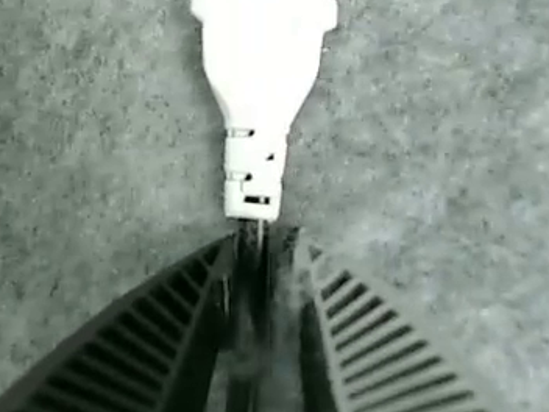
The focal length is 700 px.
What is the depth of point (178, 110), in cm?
15.2
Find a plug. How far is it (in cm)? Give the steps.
Pixel: (264, 31)
Edges: (206, 74), (320, 55)
Size in the image = √((320 − 206)² + (74 − 55)²) = 116 px
True size ≈ 2.3 cm
Depth = focal length × true size / size in the image = 700 × 2.3 / 116 = 13.9 cm
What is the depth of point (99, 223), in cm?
15.5
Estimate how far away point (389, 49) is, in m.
0.143
